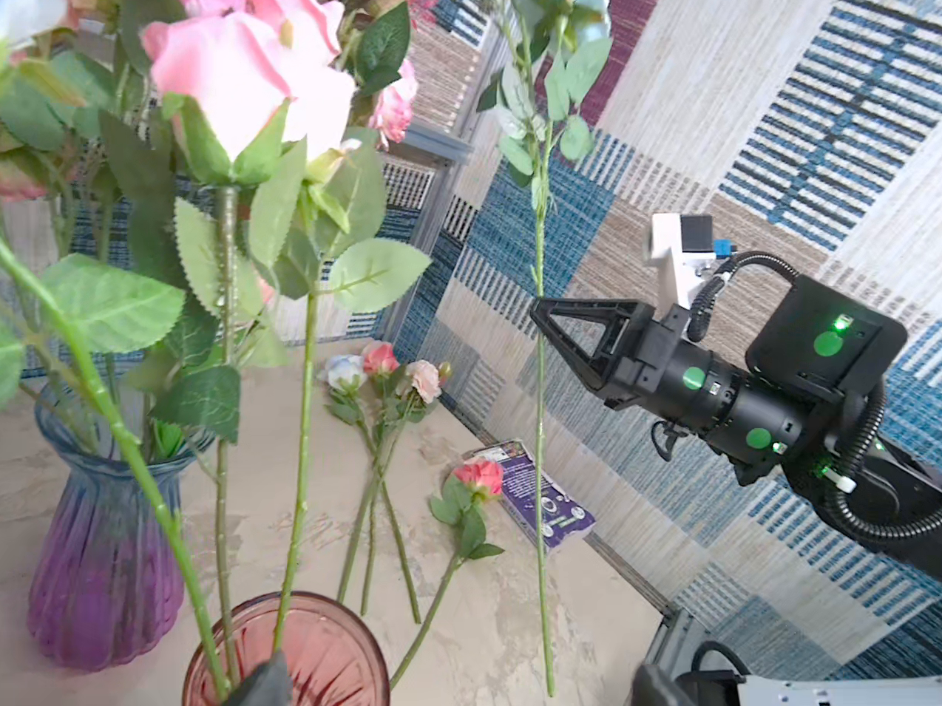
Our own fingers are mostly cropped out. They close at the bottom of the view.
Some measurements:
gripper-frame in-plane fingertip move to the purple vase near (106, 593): Left 252 millimetres; down 185 millimetres.
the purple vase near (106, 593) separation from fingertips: 374 millimetres.
